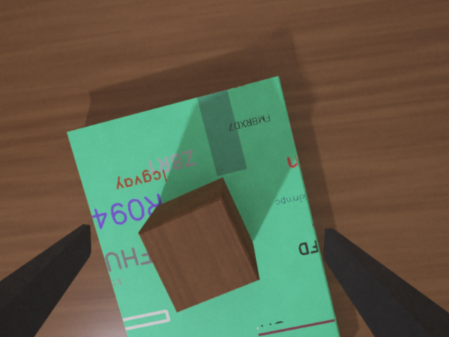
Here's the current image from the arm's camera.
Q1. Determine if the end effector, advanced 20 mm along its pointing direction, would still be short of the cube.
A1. Yes

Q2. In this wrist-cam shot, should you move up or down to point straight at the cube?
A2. Down

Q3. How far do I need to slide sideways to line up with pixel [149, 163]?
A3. 34 mm left

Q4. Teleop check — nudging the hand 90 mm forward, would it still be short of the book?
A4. No

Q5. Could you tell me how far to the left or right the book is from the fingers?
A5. 30 mm right

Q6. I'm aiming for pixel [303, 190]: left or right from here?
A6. Right

